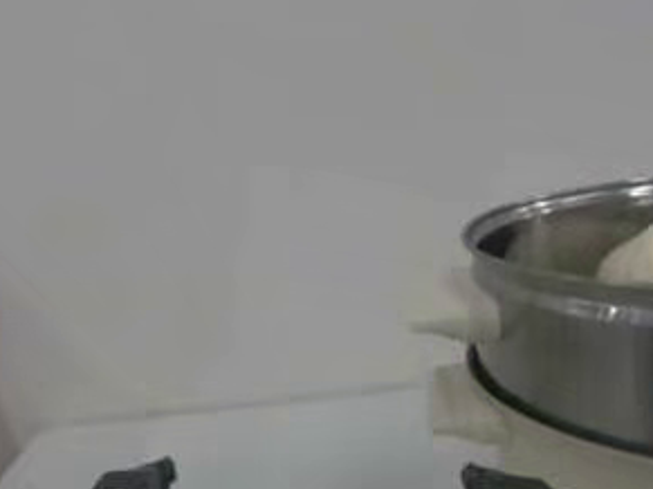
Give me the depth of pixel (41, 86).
I'd estimate 69.4 centimetres.

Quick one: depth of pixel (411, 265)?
73.9 centimetres or so.

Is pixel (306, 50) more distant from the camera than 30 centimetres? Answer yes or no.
Yes.

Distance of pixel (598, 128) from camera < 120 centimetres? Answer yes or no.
Yes.

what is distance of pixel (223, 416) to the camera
Roughly 74.1 centimetres.

